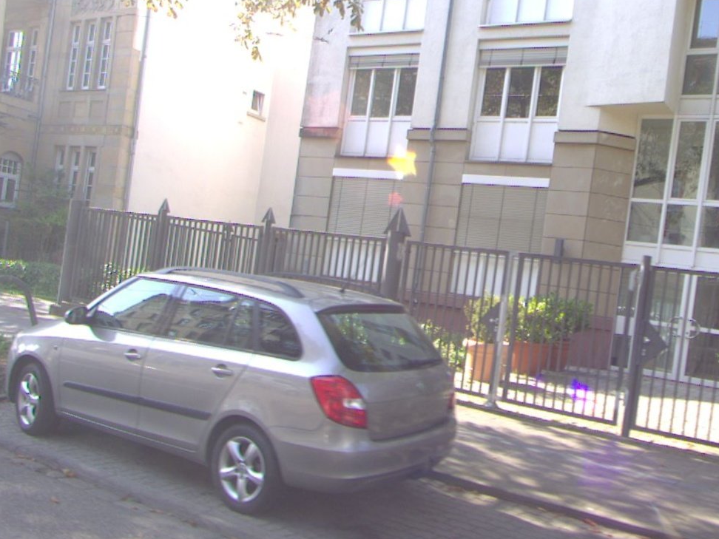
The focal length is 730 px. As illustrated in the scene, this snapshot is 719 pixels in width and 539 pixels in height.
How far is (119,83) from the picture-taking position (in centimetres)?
2420

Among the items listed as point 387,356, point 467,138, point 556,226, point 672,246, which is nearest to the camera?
point 387,356

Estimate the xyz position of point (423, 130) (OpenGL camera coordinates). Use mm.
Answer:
(1532, 3129, -17112)

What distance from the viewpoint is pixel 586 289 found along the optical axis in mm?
14505

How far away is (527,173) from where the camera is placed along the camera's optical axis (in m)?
15.5

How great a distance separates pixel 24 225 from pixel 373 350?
21439 mm

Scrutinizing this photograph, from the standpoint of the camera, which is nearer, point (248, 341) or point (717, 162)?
point (248, 341)

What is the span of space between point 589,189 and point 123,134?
15.4 m

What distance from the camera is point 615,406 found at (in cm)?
1006

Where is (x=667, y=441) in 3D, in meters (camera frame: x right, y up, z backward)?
(3.56, -1.91, -8.00)

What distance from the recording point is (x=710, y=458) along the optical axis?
7383mm

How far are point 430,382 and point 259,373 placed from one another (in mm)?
1169

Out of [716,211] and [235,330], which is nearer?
[235,330]

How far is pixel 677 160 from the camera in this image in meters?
15.3

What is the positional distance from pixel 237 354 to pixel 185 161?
21.9 metres

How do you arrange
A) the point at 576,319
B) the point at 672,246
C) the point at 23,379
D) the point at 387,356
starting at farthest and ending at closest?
the point at 672,246
the point at 576,319
the point at 23,379
the point at 387,356

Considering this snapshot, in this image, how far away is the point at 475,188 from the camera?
1627cm

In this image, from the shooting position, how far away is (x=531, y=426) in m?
8.22

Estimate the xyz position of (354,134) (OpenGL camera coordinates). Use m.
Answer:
(-0.07, 3.27, -18.66)

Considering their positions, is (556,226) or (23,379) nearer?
(23,379)

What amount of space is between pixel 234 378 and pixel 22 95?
25.2 metres

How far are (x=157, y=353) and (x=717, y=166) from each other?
13.8 metres

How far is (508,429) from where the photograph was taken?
25.8ft
